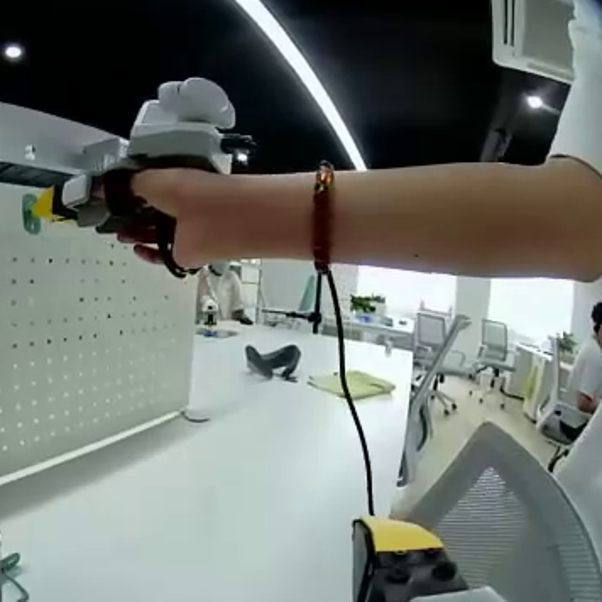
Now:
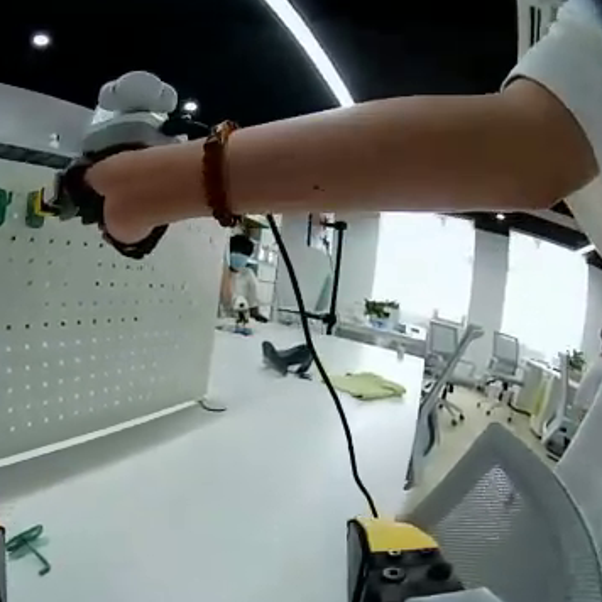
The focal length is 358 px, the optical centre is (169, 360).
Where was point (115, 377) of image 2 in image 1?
[93, 394]
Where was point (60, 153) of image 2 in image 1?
[37, 165]
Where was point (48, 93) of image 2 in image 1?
[22, 106]
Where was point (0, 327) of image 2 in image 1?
out of view
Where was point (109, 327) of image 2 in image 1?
[82, 343]
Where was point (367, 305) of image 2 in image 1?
[353, 300]
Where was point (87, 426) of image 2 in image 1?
[67, 445]
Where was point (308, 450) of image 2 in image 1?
[296, 456]
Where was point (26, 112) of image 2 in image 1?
[1, 126]
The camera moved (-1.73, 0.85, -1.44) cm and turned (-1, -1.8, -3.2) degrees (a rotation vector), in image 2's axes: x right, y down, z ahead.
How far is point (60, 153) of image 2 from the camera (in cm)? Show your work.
Same point in image 1: (37, 165)
Lens distortion: too large to triangulate
Depth: about 212.6 cm
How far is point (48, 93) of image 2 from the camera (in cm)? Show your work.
Same point in image 1: (22, 106)
Lens distortion: too large to triangulate
Depth: about 237.7 cm
